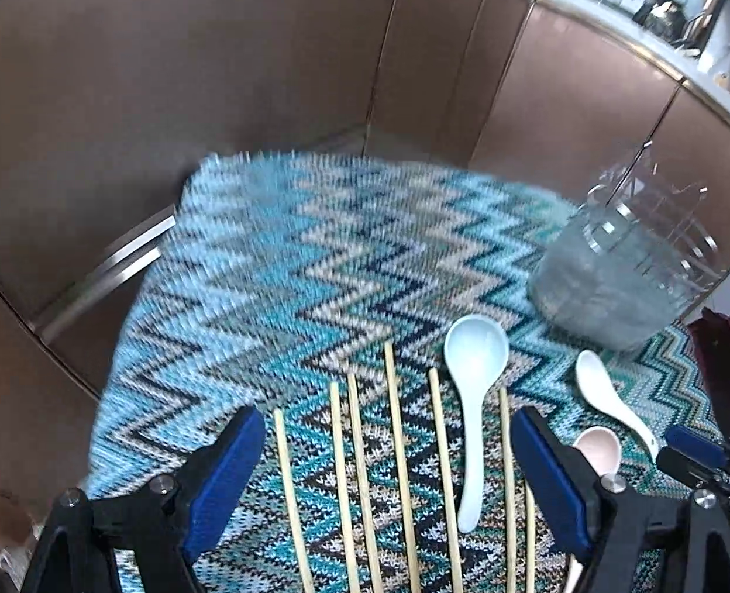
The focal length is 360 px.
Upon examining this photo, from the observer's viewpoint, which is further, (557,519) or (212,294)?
(212,294)

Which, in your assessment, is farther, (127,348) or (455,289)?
(455,289)

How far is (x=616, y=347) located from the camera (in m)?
0.276

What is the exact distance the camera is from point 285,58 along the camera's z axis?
34.1 cm

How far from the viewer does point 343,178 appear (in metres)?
0.364

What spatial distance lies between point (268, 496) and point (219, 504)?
0.122 m

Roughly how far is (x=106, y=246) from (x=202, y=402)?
23.1 centimetres

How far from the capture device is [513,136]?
3.082 ft

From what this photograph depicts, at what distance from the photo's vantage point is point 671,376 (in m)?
0.275

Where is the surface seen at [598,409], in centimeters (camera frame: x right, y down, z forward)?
(18.8, 9.0, 23.6)

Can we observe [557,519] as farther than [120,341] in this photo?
No

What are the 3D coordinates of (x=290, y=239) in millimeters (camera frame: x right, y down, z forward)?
(-65, -49, 304)

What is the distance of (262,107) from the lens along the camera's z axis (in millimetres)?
372

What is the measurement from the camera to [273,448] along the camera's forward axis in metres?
0.200

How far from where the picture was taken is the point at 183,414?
0.665ft

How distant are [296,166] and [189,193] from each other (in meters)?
0.117

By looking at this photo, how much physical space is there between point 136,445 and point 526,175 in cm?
113.7

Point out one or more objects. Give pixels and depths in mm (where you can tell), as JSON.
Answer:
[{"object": "clear tub", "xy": [622, 269]}, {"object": "pink spoon", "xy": [599, 447], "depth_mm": 204}, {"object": "pale blue spoon", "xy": [473, 386], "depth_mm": 236}, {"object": "white spoon", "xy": [608, 392], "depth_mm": 245}, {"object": "zigzag-patterned cloth", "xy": [289, 281], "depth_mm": 277}]
